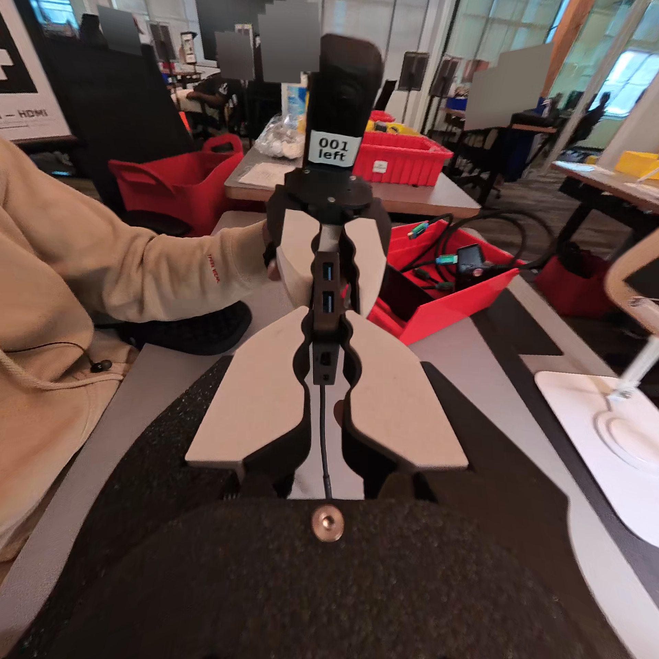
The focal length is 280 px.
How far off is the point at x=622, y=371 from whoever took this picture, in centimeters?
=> 148.3 cm
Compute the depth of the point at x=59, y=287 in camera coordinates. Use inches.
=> 12.2 in
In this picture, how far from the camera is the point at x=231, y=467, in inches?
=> 2.4 in
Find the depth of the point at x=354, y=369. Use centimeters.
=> 9.7 cm
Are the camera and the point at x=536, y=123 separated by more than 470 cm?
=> No
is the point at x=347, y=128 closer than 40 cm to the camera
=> Yes
